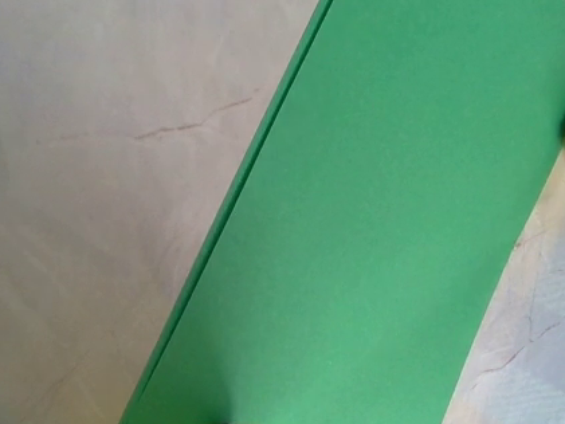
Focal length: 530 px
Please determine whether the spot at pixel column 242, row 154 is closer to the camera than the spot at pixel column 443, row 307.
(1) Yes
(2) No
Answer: (1)
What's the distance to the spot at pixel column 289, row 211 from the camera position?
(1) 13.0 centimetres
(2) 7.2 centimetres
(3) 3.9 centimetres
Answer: (2)
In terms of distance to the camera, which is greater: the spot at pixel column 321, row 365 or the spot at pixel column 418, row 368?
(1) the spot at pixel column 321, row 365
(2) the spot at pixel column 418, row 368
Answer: (2)
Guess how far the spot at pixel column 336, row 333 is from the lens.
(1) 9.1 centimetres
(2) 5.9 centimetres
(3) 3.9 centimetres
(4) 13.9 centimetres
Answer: (1)
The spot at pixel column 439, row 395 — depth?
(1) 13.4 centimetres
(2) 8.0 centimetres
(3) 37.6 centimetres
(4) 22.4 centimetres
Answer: (1)
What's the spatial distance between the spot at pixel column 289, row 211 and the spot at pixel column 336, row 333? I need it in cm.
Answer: 2.9 centimetres
